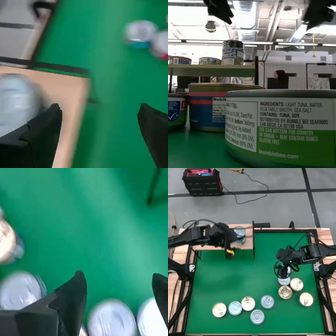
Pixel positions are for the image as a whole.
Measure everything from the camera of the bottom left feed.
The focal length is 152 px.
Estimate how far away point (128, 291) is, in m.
0.305
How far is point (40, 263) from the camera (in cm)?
32.8
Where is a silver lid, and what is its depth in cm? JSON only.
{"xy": [112, 317], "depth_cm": 26.3}
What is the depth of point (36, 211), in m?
0.356
